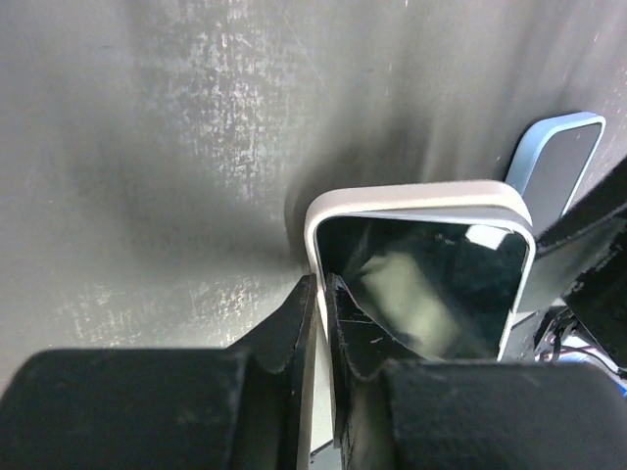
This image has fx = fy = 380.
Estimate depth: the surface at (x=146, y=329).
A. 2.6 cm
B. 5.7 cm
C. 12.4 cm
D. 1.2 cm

C

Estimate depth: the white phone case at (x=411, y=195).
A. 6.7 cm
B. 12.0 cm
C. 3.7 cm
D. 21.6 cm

B

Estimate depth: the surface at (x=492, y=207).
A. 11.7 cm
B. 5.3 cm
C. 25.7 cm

A

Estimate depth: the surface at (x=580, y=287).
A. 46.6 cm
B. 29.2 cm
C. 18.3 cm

C

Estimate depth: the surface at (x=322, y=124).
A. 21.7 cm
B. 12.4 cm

B

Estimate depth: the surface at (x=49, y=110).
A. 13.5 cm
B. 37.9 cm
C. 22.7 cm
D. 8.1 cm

D

